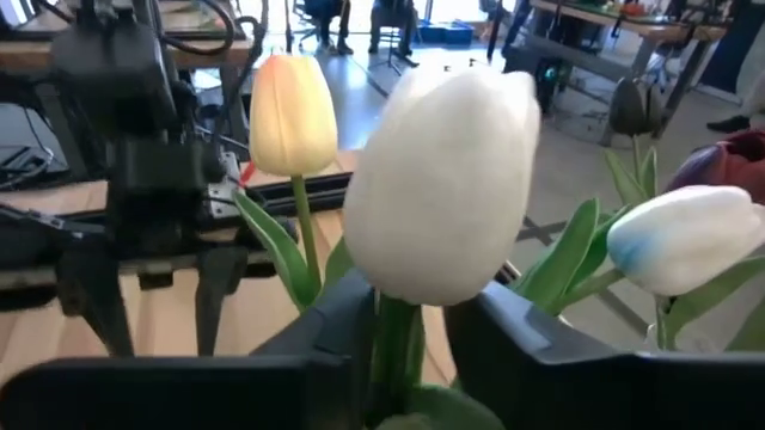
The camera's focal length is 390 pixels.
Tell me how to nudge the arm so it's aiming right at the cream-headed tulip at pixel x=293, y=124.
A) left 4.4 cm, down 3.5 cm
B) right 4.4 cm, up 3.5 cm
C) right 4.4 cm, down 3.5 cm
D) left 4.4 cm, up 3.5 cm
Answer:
D
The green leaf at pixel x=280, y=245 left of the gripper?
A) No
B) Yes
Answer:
B
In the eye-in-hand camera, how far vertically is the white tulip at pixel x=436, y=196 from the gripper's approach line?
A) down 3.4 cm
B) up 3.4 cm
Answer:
B
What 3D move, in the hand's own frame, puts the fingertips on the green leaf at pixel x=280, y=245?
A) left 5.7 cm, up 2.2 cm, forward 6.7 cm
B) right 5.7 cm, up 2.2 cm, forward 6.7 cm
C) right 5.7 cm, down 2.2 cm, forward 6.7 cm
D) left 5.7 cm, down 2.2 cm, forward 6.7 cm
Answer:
D
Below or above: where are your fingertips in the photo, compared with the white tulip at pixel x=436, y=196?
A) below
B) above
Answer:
A
